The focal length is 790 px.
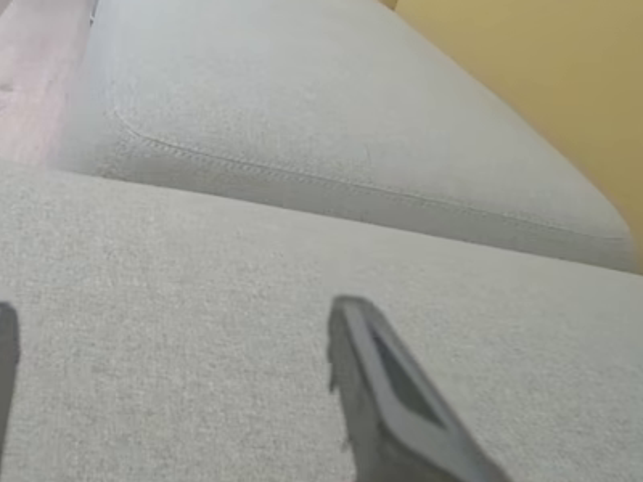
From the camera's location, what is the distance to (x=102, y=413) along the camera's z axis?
0.292 m

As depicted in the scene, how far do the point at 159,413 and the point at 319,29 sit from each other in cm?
82.2

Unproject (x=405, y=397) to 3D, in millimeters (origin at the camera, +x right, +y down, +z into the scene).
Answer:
(9, 17, 90)

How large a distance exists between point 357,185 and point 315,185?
0.126ft

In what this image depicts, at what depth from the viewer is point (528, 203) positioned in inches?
31.00

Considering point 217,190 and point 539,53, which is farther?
point 539,53

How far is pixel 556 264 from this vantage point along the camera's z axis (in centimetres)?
56.4

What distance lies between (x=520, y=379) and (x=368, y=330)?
1.046 feet

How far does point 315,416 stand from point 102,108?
0.471 metres

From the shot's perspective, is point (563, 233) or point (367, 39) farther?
point (367, 39)

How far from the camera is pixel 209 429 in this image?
0.305 meters

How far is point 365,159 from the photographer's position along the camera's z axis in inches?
28.83

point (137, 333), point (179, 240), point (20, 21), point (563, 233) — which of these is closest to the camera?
point (137, 333)

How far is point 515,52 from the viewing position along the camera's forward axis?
1.180 metres

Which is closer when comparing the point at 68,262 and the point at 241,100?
the point at 68,262

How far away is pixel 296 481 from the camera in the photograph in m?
0.296

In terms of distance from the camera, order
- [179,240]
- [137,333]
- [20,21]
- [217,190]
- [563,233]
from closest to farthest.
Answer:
[137,333] → [179,240] → [217,190] → [563,233] → [20,21]

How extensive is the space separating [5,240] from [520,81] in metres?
0.915

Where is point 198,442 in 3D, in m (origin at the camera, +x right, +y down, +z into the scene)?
(-0.046, 0.076, 0.297)

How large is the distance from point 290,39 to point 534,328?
59.8cm

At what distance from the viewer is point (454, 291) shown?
0.471m

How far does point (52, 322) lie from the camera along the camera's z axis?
33.1 cm

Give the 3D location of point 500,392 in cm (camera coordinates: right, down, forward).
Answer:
(7.9, 6.9, 38.6)
